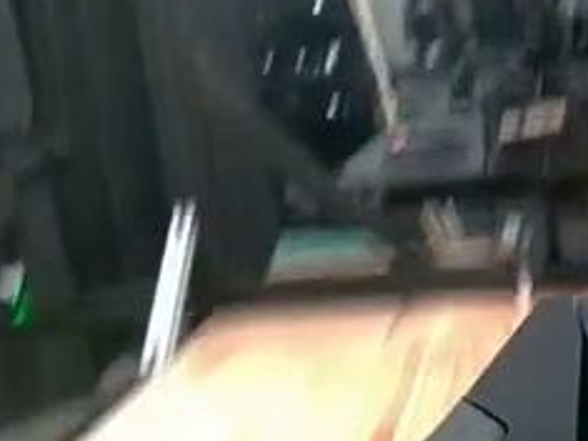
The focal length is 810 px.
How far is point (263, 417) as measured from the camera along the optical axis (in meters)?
0.60

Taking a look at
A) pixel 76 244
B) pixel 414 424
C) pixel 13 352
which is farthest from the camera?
pixel 76 244

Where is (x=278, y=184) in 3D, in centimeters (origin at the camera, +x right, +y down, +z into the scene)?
(-1.0, -3.7, 85.7)

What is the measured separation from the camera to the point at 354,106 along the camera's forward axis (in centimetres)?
304.0

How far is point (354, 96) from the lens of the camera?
3.03 metres

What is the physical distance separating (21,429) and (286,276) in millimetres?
284

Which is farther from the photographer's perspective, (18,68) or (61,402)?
(18,68)

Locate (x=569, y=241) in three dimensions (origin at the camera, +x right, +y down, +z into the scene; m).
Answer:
(0.255, 0.021, 0.730)

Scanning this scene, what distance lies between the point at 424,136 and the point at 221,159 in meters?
0.41

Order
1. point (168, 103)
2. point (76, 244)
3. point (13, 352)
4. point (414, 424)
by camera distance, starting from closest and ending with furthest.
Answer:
point (414, 424) → point (168, 103) → point (13, 352) → point (76, 244)

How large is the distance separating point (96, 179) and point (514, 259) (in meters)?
0.49

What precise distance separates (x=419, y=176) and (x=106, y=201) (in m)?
0.38

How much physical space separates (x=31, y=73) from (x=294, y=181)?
1.300 ft

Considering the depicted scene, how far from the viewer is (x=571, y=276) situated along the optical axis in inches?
28.27

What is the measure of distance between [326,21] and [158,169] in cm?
229.7

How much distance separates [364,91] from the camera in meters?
3.01

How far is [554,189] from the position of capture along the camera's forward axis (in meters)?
0.73

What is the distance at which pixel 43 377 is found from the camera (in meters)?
0.79

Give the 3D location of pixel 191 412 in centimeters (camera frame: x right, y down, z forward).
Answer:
(-6.9, 13.9, 63.8)

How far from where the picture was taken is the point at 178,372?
2.365 feet

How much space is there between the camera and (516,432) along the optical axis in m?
0.07

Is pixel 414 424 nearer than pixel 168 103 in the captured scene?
Yes
